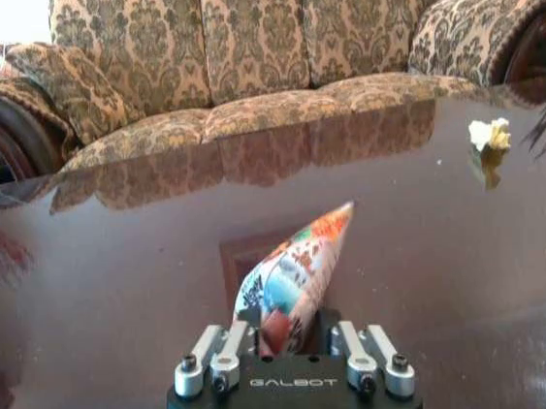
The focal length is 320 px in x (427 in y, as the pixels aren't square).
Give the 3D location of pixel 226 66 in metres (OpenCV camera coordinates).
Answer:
(-0.237, -0.527, 1.617)

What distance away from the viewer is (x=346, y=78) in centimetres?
167.5

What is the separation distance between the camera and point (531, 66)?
121.9cm

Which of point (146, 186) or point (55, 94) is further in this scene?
point (55, 94)

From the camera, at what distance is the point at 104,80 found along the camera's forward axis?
1.403 meters

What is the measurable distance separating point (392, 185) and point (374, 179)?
0.029 meters

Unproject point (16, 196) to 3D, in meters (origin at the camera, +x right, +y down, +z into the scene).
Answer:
(-0.514, -0.012, 0.616)

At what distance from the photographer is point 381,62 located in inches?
65.61

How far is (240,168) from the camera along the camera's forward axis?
0.573 meters

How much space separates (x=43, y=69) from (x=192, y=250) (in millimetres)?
1202

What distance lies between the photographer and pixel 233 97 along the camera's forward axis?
1.630m

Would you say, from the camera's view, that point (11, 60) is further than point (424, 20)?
No

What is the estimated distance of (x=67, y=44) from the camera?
60.16 inches

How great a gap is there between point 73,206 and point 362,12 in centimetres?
154.3

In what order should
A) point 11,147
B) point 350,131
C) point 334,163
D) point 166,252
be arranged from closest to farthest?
point 166,252, point 334,163, point 350,131, point 11,147

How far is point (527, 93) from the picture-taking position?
2.396 feet

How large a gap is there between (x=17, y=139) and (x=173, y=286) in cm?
113.1
